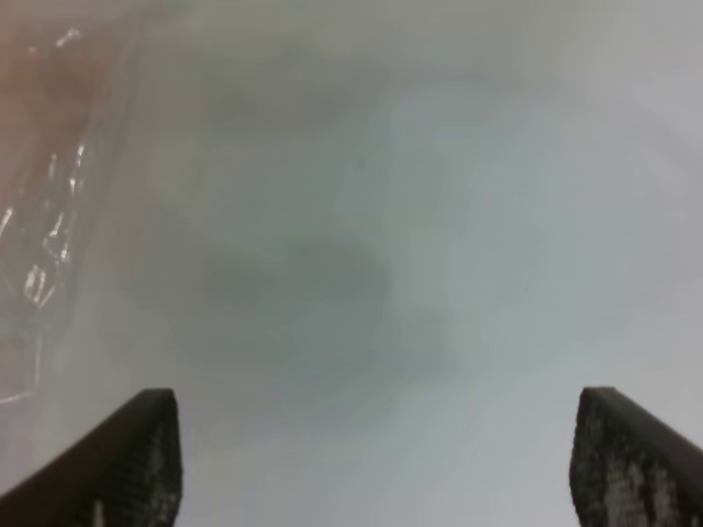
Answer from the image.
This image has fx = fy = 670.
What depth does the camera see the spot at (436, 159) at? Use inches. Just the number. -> 9
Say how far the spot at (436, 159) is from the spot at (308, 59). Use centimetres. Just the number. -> 6
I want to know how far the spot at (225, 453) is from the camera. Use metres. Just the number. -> 0.22
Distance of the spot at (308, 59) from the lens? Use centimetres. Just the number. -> 23
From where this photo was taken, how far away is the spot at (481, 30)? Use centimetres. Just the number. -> 23
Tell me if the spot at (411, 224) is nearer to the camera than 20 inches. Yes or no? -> yes
